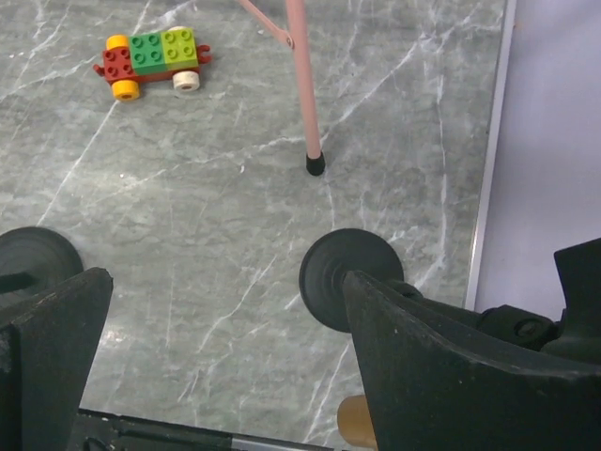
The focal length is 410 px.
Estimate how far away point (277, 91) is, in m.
0.446
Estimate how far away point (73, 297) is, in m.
0.118
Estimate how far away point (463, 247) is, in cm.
44.3
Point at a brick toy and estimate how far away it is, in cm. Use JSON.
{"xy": [154, 56], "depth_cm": 39.7}
